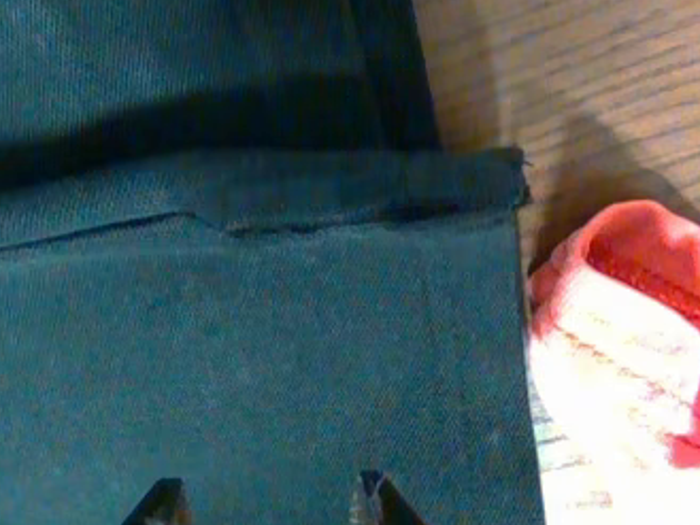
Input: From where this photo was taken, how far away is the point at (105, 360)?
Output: 14.3 cm
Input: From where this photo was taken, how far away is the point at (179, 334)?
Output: 14.2 cm
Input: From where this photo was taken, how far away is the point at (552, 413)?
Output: 14.9 cm
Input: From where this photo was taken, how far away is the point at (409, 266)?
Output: 13.9 cm
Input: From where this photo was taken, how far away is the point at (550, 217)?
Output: 14.5 cm
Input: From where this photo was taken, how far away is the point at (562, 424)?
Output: 14.8 cm
